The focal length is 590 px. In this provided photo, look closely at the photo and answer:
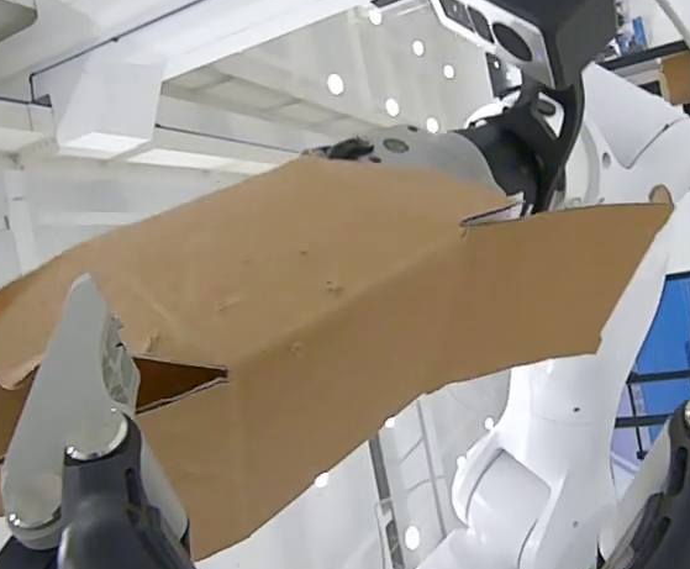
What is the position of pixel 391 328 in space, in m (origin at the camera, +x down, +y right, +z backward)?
(0.014, 0.011, -0.175)

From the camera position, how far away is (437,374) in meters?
0.201

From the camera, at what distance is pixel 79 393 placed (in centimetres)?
10.4

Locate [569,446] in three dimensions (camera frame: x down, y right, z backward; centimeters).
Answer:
(11.3, 14.7, -39.5)

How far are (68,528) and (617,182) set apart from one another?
283 mm

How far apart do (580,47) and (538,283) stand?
0.254 feet

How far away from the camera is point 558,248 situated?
190 mm

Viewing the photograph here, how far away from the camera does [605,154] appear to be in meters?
0.280

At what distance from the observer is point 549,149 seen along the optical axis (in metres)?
0.256

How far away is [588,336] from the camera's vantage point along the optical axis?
0.217m

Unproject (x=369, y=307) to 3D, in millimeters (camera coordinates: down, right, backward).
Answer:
(7, 4, -165)

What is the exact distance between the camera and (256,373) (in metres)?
0.152

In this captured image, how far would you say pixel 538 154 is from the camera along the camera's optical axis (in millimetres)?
262

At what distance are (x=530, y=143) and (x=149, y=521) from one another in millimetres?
229

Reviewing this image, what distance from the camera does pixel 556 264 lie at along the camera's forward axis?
19.3cm
